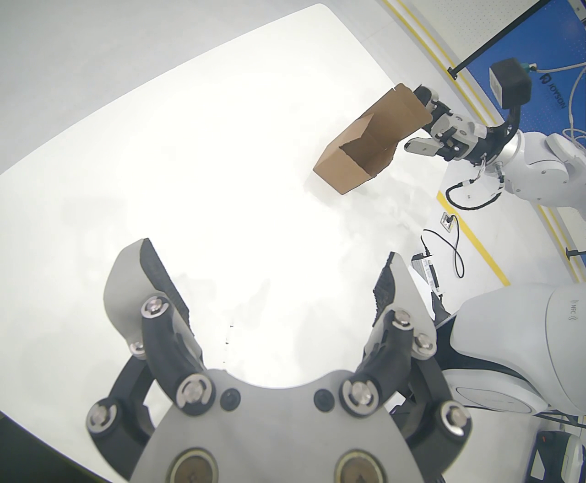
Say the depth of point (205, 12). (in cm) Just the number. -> 113.7
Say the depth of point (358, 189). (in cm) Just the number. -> 47.2
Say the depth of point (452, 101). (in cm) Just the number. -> 208.9
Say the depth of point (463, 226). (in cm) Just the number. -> 166.6
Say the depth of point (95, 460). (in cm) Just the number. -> 21.1
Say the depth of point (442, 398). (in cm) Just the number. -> 6.6
